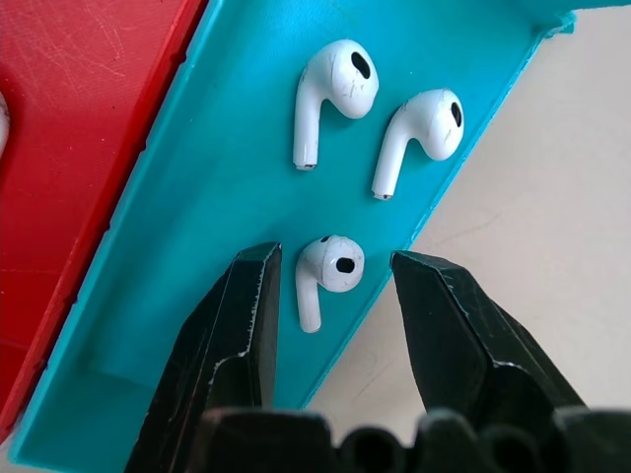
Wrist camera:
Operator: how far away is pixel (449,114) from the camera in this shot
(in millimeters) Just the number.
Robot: 95
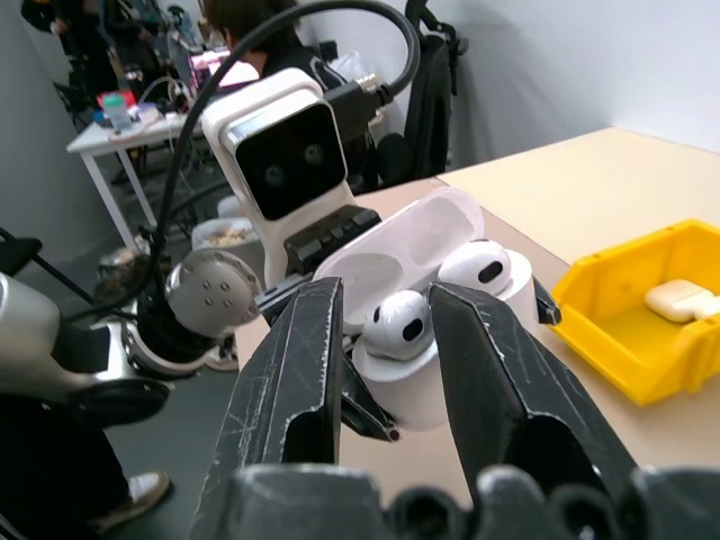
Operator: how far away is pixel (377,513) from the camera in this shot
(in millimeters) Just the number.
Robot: 43
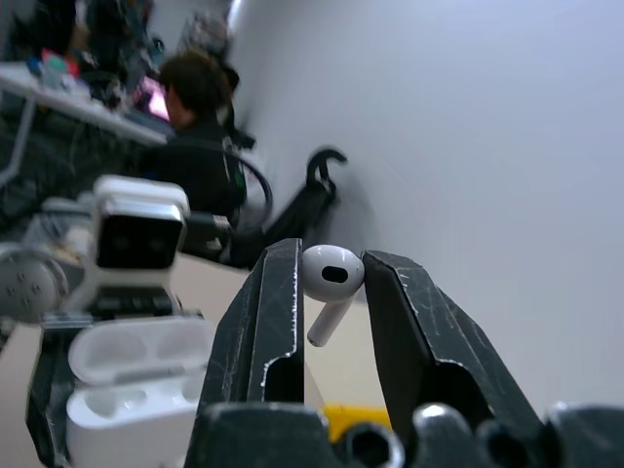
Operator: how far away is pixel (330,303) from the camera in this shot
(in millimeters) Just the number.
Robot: 111
